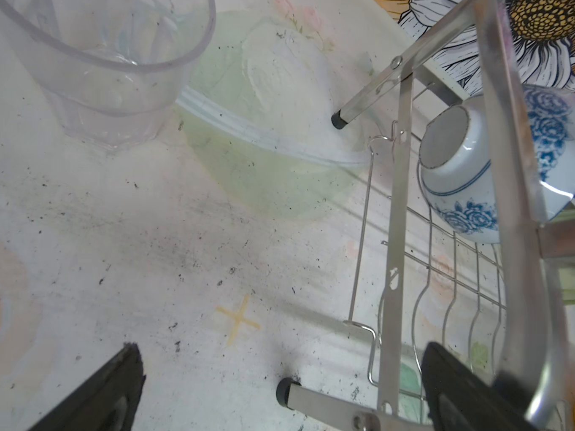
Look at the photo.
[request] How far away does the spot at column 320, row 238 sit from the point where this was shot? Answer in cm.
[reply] 24.3
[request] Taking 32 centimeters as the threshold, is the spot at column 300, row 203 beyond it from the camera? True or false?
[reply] false
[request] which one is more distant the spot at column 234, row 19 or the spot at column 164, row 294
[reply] spot at column 234, row 19
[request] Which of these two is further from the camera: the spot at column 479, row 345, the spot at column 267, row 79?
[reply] spot at column 479, row 345
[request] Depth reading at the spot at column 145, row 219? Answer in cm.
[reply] 17.6
